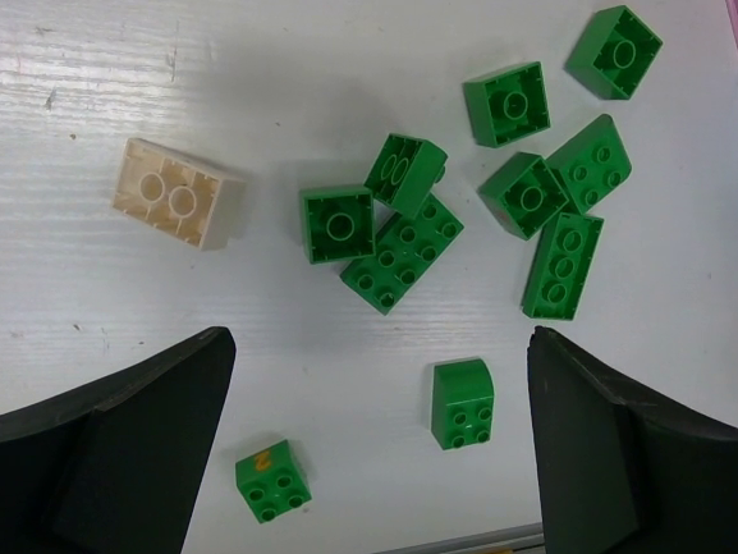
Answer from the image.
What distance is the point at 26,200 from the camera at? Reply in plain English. Around 214 millimetres.
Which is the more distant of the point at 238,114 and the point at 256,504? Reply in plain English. It's the point at 256,504.
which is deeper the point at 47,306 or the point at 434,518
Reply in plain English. The point at 434,518 is farther.
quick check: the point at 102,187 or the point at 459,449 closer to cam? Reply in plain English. The point at 102,187 sits closer.
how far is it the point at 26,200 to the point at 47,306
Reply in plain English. 48 millimetres or so.
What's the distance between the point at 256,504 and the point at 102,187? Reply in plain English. 179 millimetres or so.
